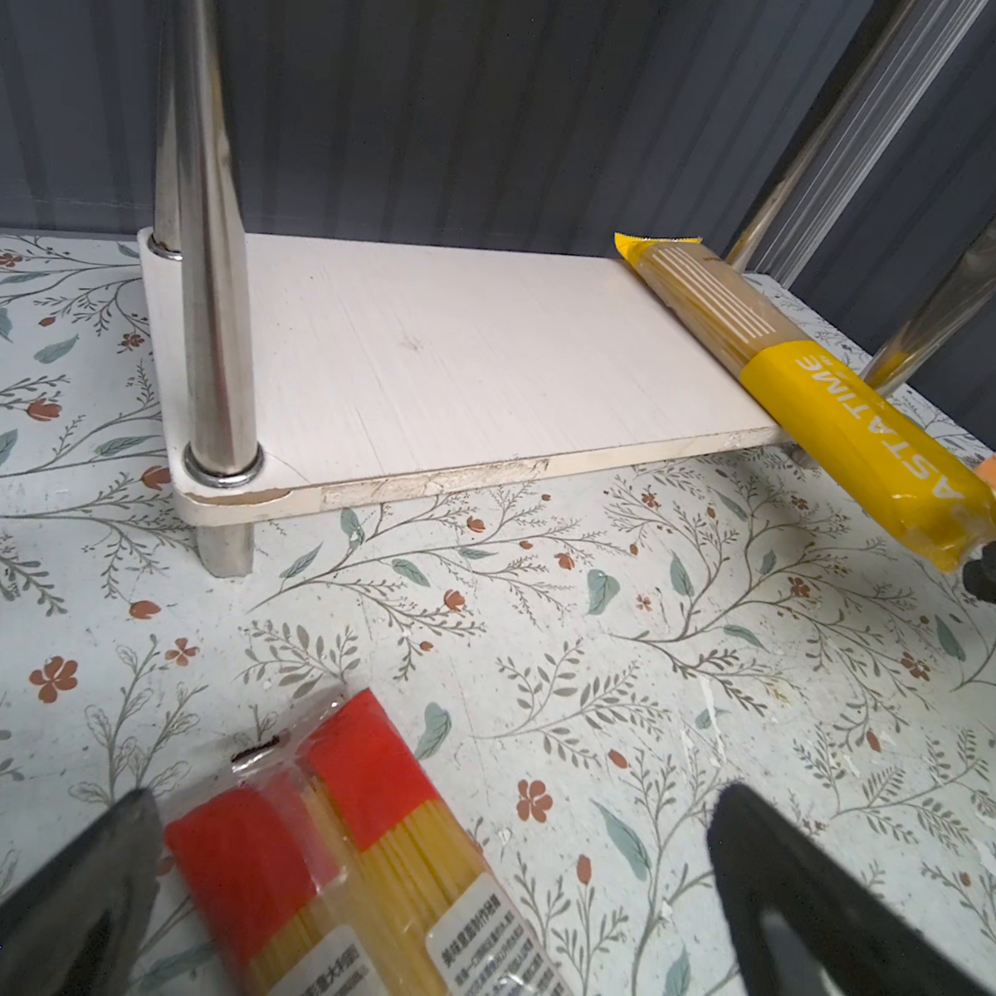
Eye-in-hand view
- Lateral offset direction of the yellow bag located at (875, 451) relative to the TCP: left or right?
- From what I can see, right.
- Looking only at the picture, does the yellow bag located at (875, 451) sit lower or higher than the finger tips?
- In the picture, the yellow bag located at (875, 451) appears higher than the finger tips.
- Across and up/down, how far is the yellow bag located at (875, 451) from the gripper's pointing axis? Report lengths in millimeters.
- The in-plane displacement from the gripper axis to the yellow bag located at (875, 451) amounts to 254 millimeters to the right and 33 millimeters down.
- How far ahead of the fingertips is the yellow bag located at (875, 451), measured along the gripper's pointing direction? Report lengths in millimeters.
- The yellow bag located at (875, 451) is 232 millimeters ahead.
